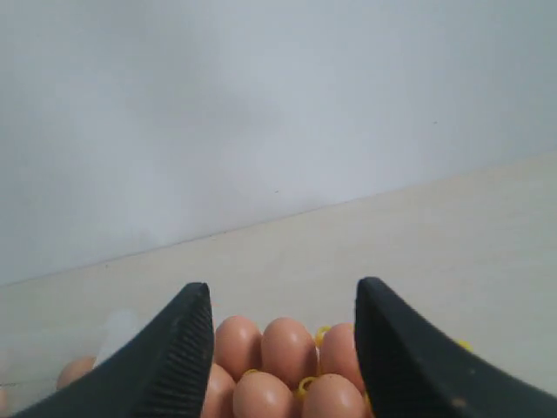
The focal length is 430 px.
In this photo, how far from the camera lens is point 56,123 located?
51.3 centimetres

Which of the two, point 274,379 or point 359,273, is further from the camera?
point 359,273

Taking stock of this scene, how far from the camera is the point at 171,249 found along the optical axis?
60.4 centimetres

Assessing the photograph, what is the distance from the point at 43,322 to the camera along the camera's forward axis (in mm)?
550

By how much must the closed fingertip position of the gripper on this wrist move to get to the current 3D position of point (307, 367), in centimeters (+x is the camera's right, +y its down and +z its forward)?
(2.1, 9.4, 19.4)

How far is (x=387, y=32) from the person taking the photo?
1.477 ft

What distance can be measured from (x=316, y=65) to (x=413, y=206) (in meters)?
0.205

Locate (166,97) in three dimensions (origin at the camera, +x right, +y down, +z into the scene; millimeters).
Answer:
(-126, -109, 492)

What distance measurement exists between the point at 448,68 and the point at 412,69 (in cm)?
3.8

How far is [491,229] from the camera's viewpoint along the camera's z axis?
0.454 metres

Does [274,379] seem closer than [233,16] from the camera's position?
Yes

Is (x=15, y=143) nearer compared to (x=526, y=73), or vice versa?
(x=526, y=73)

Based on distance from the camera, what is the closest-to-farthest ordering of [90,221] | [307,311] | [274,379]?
[274,379], [307,311], [90,221]

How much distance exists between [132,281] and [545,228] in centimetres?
48.4

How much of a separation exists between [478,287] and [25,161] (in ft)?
1.755

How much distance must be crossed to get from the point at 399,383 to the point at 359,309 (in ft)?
0.103

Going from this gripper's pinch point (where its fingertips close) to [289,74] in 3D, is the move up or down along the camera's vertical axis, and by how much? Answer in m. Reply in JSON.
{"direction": "up", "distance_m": 0.165}

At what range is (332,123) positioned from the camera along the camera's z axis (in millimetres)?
507

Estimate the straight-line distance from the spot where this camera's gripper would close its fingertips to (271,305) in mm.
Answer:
346

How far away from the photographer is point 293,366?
31.1 cm

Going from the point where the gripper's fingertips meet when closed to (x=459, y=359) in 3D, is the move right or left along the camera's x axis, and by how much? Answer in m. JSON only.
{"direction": "right", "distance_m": 0.031}

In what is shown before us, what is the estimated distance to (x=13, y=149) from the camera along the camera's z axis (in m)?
0.533

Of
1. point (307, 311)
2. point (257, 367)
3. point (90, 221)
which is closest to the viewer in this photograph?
point (257, 367)

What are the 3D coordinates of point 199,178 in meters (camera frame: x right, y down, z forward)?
(-0.100, -0.018, 0.552)

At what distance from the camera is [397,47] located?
18.06 inches

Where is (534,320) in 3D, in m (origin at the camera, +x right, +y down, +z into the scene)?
(0.210, 0.105, 0.353)

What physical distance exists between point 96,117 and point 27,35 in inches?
4.18
